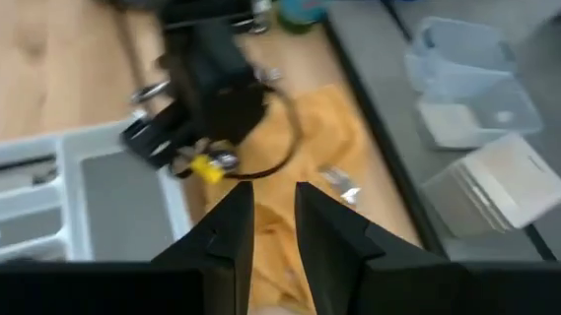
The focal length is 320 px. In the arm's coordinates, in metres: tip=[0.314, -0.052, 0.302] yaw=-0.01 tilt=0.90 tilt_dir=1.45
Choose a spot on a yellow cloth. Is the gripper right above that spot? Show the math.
Yellow cloth: at (331, 146)
Where the gripper would land: (213, 296)
Gap right in the image ≈ 0.162 m
Gap up in the image ≈ 0.203 m
Image right, in the arm's axes = (cos(yaw), sin(yaw)) = (cos(-0.01), sin(-0.01)) = (1.000, -0.010)
Image up, in the arm's axes = (-sin(yaw), cos(yaw)) = (0.010, 1.000)
Move = gap right × image right + gap up × image up = 0.162 × (1.000, -0.010) + 0.203 × (0.010, 1.000) = (0.164, 0.201) m
Goal = tip + move = (0.314, -0.052) + (0.164, 0.201) = (0.478, 0.149) m
Distance to move = √(0.164² + 0.201²) = 0.259 m
Lined up (within 0.02 m)? 0.259 ≥ 0.02, so no
